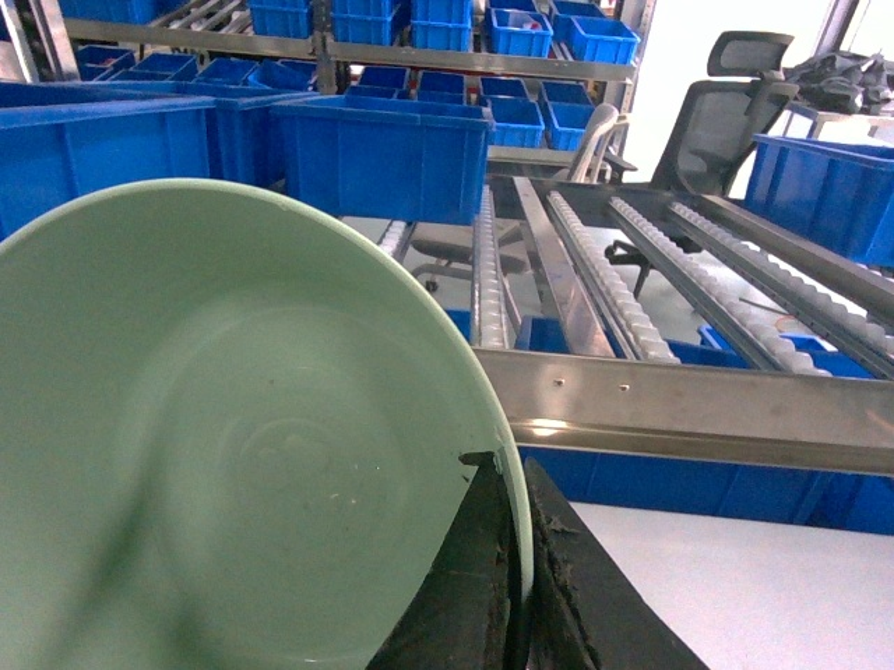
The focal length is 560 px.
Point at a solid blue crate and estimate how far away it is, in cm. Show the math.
Location: (345, 150)
Edges: (288, 152), (484, 165)
Size in the image = sqrt((484 - 288)**2 + (165 - 152)**2) = 196 px
Real size ~ 31.3 cm
Distance from the camera = focal length * real size / size in the image = 560 * 31.3 / 196 = 89.4 cm
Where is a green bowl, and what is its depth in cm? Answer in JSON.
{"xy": [243, 408], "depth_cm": 13.4}
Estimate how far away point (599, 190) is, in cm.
133.6
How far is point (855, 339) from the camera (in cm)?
70.3
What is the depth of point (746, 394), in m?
0.50
